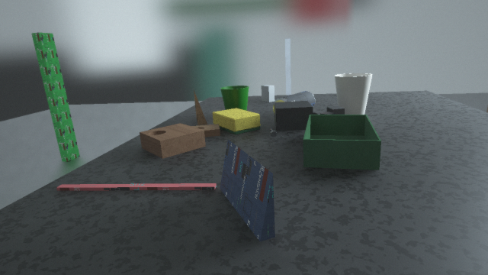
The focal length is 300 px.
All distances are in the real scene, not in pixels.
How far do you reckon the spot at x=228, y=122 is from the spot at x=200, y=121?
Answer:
~11.6 centimeters
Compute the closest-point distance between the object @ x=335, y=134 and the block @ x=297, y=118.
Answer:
~4.6 centimeters
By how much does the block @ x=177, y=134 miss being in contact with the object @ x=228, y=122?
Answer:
~8.5 centimeters
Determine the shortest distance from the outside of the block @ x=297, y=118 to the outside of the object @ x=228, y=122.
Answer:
~3.4 centimeters
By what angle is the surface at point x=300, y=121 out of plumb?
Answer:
~0°
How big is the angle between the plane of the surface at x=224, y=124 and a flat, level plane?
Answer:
~89°
